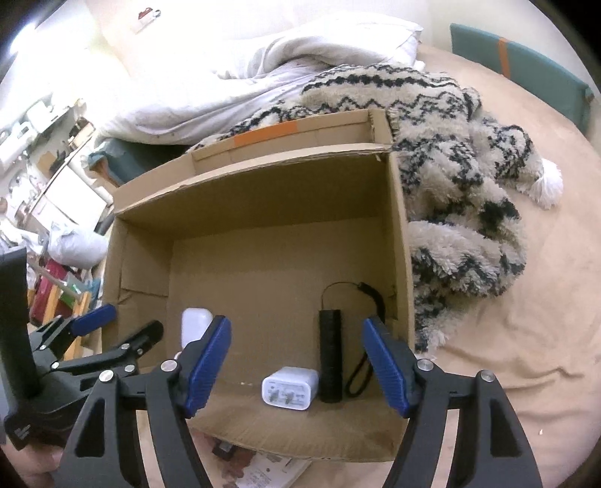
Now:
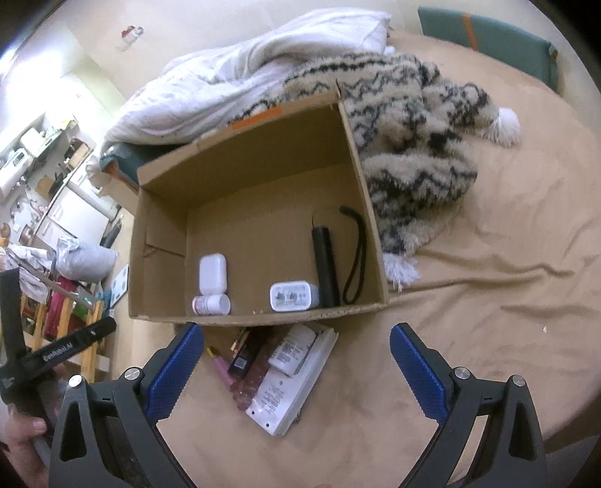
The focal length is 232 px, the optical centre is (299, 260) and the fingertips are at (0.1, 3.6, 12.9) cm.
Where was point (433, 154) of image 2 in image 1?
[483, 230]
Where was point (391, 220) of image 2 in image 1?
[418, 307]
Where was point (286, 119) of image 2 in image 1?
[311, 161]
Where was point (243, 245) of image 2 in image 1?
[236, 304]
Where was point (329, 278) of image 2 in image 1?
[333, 367]
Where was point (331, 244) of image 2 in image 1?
[341, 328]
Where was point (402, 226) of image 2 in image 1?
[429, 317]
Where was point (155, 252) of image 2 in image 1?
[131, 296]
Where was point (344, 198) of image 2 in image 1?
[366, 269]
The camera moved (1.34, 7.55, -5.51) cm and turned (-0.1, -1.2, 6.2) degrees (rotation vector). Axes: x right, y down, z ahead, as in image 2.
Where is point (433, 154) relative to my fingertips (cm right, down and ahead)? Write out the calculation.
Match in image 1: (483, 230)
Lens distortion: too large to triangulate
Depth ≈ 21.2 cm
Right of the camera ≈ 15.4 cm
Down from the camera ≈ -12.2 cm
Offset = (right, down, depth) - fingertips = (15.4, -12.2, 21.2) - (0.1, 3.6, 12.9) = (15.3, -15.8, 8.3) cm
Between the fingers? no
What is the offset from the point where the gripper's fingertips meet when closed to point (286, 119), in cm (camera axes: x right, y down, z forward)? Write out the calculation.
Match in image 1: (311, 161)
Lens distortion: too large to triangulate
Depth ≈ 19.7 cm
Right of the camera ≈ -1.3 cm
Down from the camera ≈ -13.8 cm
Offset = (right, down, depth) - fingertips = (-1.3, -13.8, 19.7) - (0.1, 3.6, 12.9) = (-1.4, -17.4, 6.8) cm
Between the fingers? no
